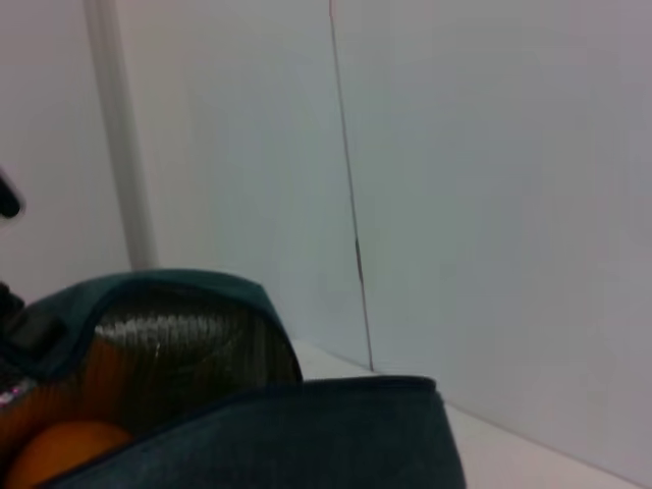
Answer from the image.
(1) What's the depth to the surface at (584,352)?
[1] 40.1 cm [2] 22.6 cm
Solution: [1] 40.1 cm
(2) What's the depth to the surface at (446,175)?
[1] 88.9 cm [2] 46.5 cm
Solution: [2] 46.5 cm
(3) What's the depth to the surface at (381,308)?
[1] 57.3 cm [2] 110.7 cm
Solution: [1] 57.3 cm
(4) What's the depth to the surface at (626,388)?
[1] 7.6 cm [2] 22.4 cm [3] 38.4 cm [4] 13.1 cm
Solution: [3] 38.4 cm
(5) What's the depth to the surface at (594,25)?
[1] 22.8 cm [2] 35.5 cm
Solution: [2] 35.5 cm
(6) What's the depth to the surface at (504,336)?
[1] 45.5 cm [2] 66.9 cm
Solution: [1] 45.5 cm
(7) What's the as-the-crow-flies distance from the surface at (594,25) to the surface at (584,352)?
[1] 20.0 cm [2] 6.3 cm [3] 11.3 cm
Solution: [1] 20.0 cm
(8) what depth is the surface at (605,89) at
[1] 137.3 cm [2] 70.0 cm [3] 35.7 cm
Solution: [3] 35.7 cm
